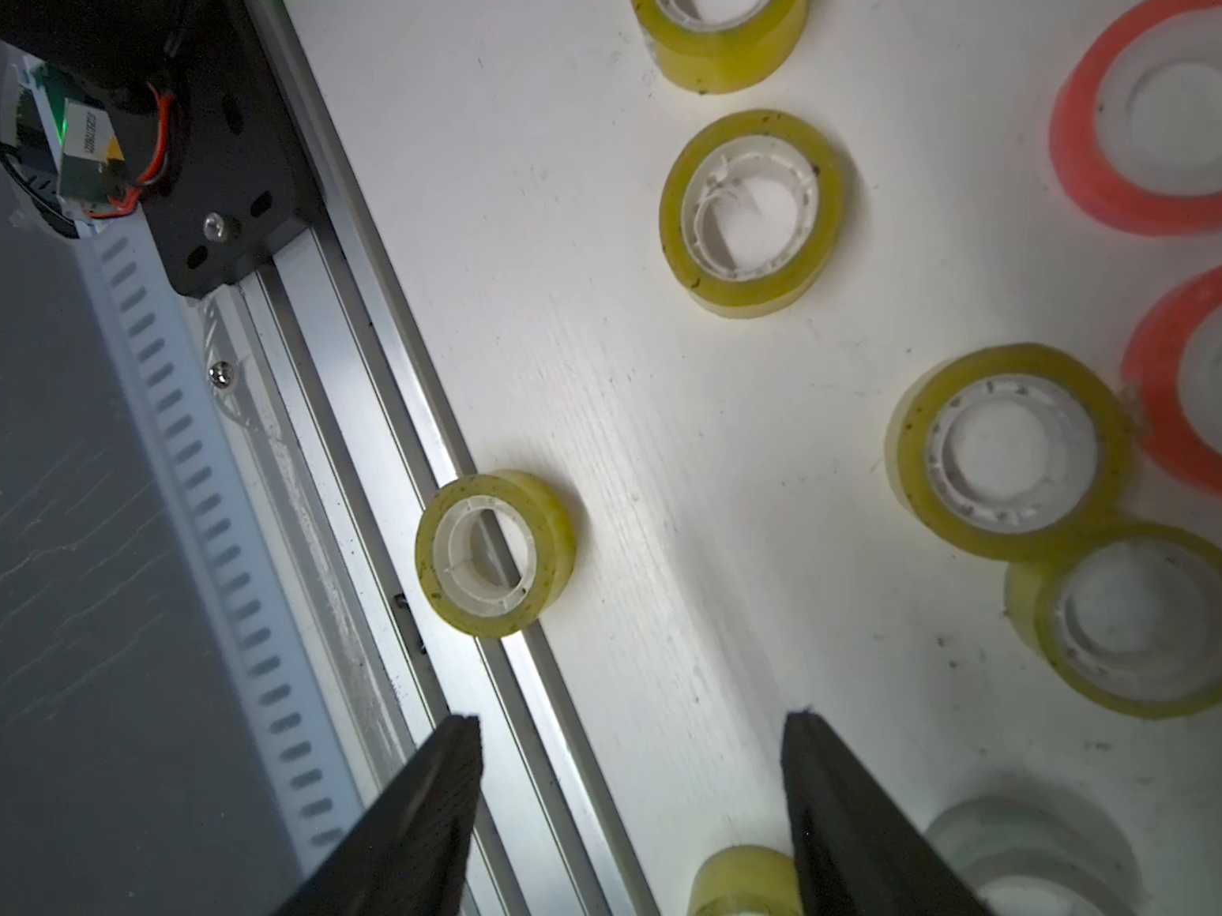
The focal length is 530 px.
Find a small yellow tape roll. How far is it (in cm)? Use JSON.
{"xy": [485, 608], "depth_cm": 16.7}
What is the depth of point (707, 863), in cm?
16.6
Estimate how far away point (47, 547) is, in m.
0.239
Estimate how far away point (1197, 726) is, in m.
0.132
